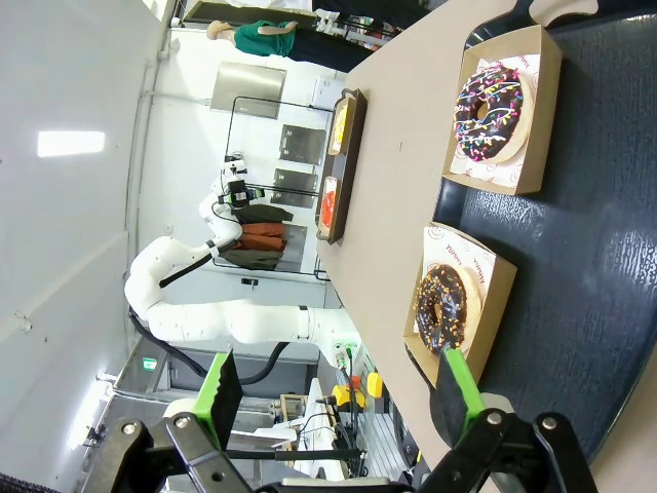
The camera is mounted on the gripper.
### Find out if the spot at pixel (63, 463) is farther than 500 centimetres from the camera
No.

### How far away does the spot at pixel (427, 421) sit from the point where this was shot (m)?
Approximately 0.402 metres.

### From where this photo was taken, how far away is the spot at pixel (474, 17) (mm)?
Approximately 377 millimetres.

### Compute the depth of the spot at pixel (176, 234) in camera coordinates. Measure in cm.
Approximately 393.1 centimetres.

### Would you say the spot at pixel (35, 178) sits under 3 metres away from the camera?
Yes.

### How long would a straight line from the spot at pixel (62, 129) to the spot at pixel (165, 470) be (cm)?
Approximately 275.7 centimetres.

